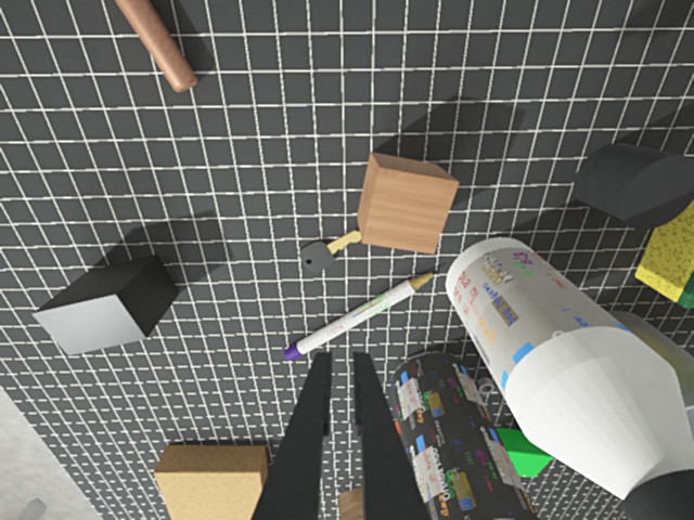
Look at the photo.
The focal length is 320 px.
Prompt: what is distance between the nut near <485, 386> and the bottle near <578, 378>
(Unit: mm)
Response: roughly 177 mm

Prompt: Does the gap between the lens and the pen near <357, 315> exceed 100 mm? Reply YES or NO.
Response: YES

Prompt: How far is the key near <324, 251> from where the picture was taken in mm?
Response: roughly 211 mm

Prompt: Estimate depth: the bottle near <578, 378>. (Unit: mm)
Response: roughly 123 mm

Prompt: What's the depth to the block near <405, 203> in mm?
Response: roughly 159 mm

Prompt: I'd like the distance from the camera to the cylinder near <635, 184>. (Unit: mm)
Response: roughly 162 mm

